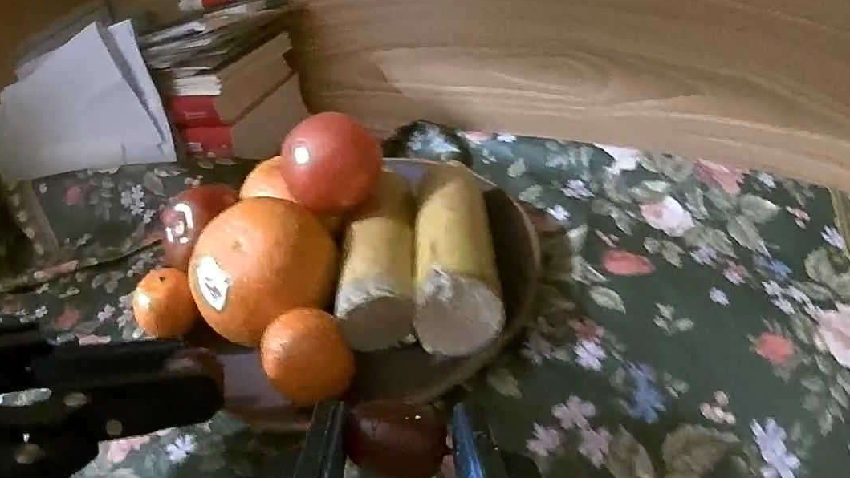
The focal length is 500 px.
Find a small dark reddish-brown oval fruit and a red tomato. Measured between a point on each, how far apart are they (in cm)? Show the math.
Small dark reddish-brown oval fruit: pixel (392, 438), depth ≈ 11.4 cm
Red tomato: pixel (330, 155), depth ≈ 20.4 cm
Gap across the image ≈ 9.7 cm
Depth gap = 20.4 - 11.4 = 9.0 cm
Distance = √(gap across the image² + depth gap²) = √(9.7² + 9.0²) = 13.2 cm
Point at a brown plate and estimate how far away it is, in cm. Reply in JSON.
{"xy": [406, 373], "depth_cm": 19.1}
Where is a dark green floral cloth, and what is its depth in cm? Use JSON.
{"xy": [727, 358], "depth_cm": 17.9}
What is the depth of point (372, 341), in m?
0.20
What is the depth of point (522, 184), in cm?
31.3
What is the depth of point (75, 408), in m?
0.11
